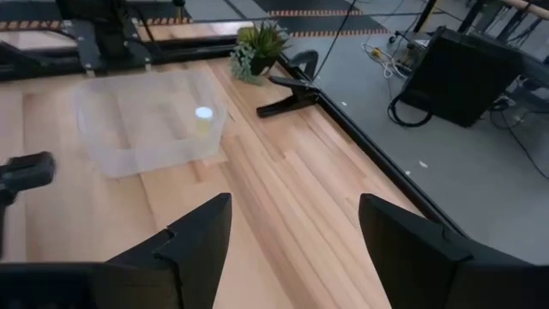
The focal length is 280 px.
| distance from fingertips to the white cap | 35.6 cm. |
